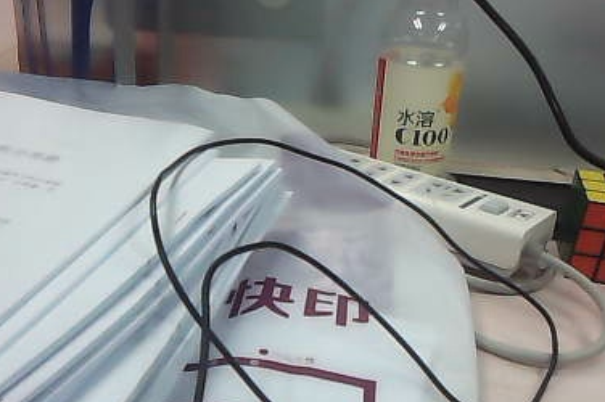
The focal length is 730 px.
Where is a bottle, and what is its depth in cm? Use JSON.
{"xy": [419, 86], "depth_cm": 53.5}
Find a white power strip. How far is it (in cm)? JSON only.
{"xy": [494, 227], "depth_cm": 45.7}
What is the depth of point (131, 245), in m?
0.316
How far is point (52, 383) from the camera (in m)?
0.248
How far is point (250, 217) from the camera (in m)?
0.380
